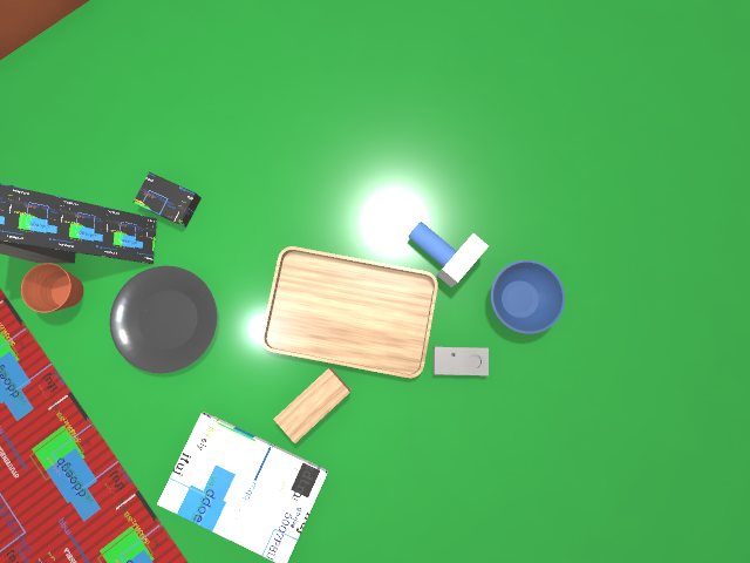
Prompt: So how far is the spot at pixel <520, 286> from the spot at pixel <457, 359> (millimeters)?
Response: 138 mm.

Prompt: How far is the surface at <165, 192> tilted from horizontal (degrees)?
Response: 0 deg.

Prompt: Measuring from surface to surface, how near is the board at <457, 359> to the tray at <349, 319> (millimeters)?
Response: 10 mm.

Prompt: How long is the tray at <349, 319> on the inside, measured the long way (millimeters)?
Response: 216 mm.

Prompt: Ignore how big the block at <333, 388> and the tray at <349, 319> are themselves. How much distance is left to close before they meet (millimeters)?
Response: 6 mm.

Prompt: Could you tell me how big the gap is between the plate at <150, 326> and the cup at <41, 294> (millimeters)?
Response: 48 mm.

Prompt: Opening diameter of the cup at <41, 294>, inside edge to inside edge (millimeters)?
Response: 63 mm.

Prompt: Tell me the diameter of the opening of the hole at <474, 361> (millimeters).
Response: 19 mm.

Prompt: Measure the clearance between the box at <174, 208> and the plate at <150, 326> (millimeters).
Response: 59 mm.

